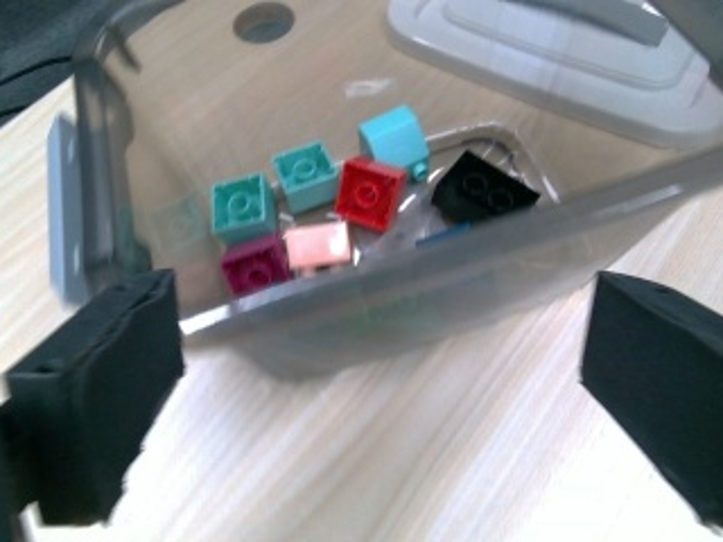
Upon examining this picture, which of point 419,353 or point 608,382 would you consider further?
point 419,353

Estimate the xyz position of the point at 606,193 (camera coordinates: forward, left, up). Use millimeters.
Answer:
(143, -70, 22)

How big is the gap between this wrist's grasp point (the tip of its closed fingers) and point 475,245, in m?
0.04

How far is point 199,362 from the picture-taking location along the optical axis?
0.26 m

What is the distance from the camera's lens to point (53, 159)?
189 millimetres

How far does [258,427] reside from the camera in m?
0.24

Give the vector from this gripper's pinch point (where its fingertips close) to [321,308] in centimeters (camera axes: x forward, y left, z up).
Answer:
(2.0, 1.5, -0.3)

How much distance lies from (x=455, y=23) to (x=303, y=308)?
30.2 centimetres

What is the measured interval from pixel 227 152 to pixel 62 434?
0.896 ft

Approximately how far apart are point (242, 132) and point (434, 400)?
20.9cm

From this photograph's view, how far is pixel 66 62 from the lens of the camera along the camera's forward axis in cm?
130.2

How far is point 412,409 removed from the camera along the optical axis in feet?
0.80

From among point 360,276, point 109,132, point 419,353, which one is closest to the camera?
point 360,276

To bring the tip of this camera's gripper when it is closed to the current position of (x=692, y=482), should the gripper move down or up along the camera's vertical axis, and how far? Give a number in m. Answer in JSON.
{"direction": "down", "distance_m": 0.023}

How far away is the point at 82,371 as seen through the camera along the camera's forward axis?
0.203ft

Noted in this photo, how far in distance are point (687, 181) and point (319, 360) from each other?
0.16m

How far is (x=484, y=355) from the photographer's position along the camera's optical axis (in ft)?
0.84

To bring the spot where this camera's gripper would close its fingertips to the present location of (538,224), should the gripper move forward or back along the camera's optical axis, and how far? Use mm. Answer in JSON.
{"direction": "forward", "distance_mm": 25}

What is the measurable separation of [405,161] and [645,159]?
5.88 inches

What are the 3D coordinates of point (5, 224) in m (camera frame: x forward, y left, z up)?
(0.309, 0.234, 0.030)

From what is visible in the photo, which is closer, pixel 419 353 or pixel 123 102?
pixel 123 102

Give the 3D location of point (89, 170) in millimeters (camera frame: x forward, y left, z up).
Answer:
(165, 94, 35)

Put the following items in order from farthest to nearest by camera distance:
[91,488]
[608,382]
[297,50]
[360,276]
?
[297,50]
[360,276]
[608,382]
[91,488]

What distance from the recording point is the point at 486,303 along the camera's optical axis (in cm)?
23.2

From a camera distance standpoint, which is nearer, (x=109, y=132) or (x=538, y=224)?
(x=538, y=224)

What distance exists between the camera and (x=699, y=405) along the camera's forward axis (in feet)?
0.23
